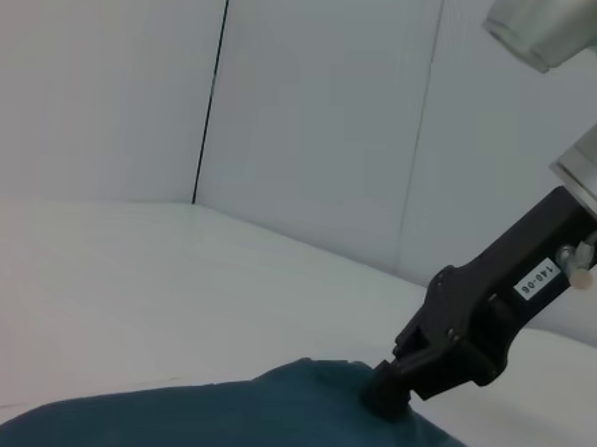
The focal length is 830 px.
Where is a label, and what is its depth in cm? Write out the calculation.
Location: (547, 269)
Endpoints: (521, 294), (554, 264)
Size in the image = √((554 - 521)² + (294 - 264)²) = 45 px
True size ≈ 2.4 cm
Depth = focal length × true size / size in the image = 830 × 2.4 / 45 = 44.3 cm
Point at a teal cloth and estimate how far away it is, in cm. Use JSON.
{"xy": [295, 412], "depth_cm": 48.8}
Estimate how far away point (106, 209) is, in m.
1.127
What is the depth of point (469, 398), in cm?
61.3
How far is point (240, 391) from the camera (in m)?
0.503
